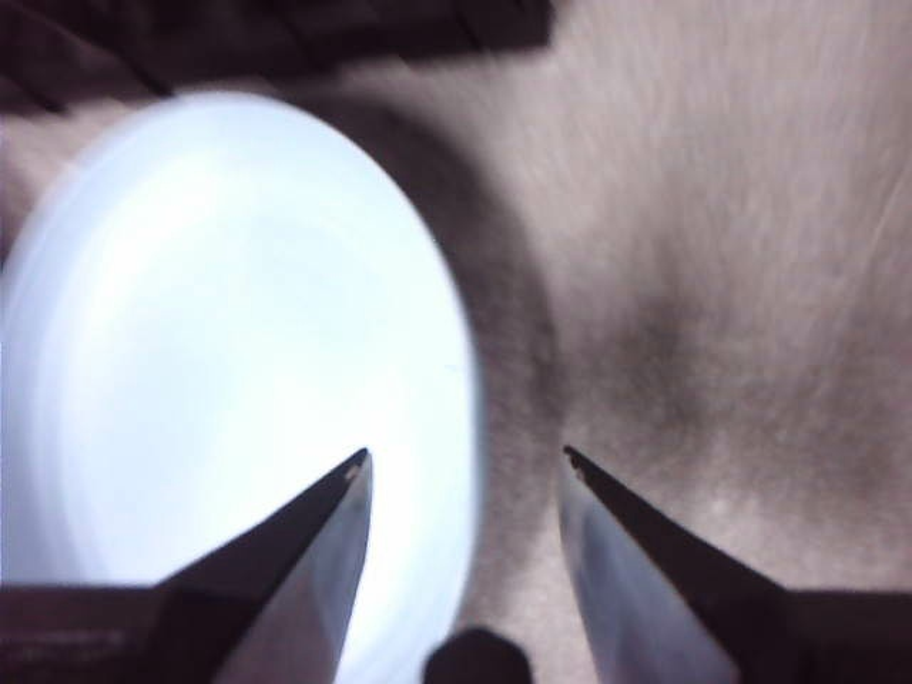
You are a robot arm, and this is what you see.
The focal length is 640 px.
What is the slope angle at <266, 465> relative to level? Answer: 1°
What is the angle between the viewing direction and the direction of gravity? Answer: 29°
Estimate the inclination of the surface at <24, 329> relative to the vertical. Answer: 44°
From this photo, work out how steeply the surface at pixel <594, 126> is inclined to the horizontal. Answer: 0°
